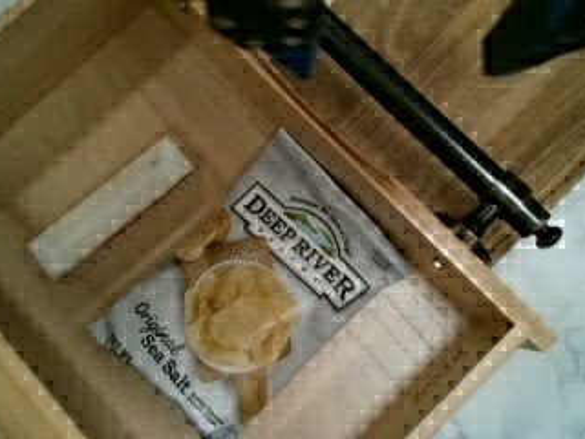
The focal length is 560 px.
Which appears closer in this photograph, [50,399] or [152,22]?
[50,399]

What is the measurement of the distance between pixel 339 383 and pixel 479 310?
10.7 centimetres

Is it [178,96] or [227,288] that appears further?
[178,96]

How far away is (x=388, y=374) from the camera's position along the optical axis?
0.384 m

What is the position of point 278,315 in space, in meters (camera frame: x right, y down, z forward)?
(-0.009, 0.060, 0.350)

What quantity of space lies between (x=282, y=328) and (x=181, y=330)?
63mm

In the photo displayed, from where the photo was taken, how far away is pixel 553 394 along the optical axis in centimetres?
40.0

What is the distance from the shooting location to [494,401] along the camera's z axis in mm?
401

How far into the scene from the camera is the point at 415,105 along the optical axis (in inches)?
13.72

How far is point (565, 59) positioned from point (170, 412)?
1.247ft

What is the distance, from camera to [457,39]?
1.405 feet

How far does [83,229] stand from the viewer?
1.200ft

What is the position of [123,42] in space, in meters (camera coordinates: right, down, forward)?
(-0.128, -0.133, 0.424)

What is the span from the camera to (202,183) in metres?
0.406

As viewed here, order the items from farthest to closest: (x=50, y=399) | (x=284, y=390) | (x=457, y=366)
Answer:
(x=284, y=390) > (x=457, y=366) > (x=50, y=399)

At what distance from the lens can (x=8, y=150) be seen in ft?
1.351

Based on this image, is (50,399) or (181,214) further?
(181,214)

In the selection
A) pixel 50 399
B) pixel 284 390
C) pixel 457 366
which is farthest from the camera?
pixel 284 390

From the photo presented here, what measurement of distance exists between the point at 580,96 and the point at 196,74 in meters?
0.284

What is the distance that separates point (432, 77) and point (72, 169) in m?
0.275

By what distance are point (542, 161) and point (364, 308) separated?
0.168m

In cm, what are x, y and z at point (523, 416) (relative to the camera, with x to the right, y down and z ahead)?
(16.1, 13.7, 39.8)

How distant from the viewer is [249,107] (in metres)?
0.414
